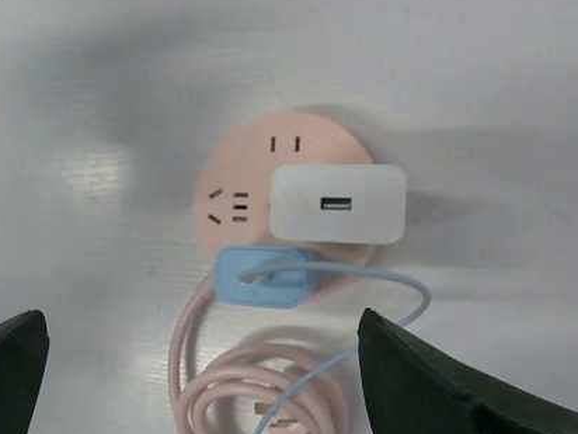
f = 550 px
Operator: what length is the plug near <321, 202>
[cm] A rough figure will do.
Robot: 5
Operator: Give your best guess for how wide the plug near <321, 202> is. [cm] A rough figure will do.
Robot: 3
